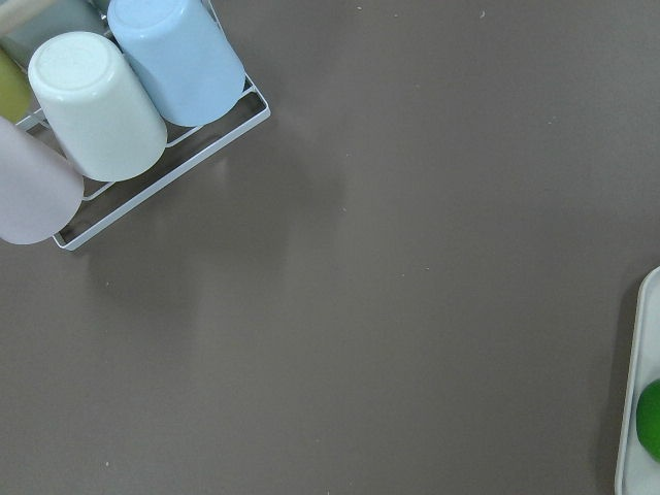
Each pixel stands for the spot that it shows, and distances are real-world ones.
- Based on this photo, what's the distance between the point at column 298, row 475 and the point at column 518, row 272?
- 25.5 centimeters
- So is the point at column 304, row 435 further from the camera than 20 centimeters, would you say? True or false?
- true
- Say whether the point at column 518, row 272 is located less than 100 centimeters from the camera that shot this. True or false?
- true
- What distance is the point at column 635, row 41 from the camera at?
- 45.0 centimeters
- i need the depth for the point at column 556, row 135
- 43.8 centimeters
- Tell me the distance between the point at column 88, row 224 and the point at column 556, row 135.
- 43.7 centimeters
